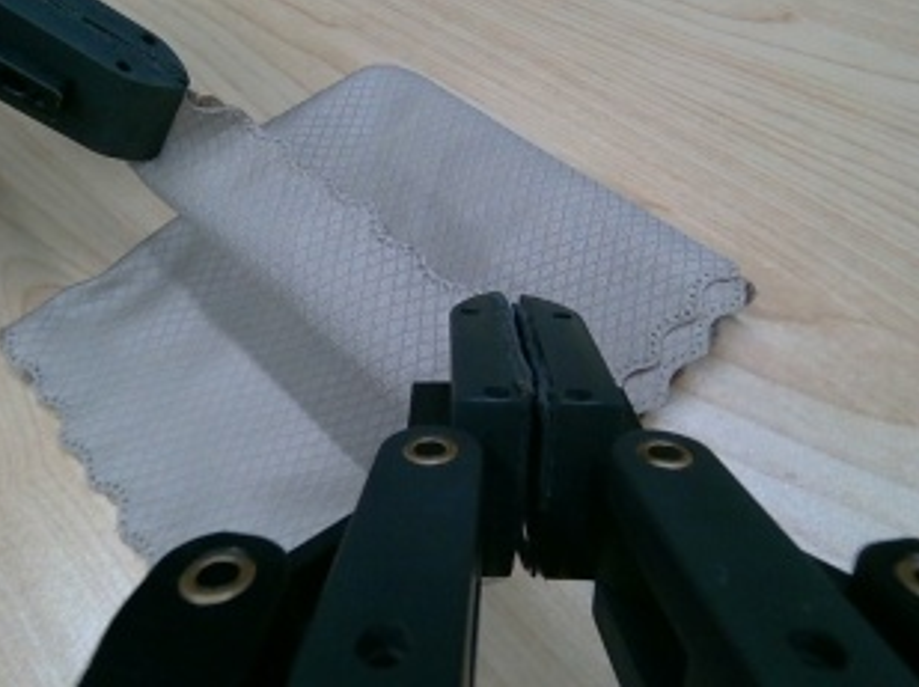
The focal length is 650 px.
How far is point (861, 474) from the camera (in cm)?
12.5
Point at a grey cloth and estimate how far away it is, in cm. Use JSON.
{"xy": [224, 364], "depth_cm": 15.3}
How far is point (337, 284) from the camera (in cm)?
11.4
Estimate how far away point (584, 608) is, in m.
0.117
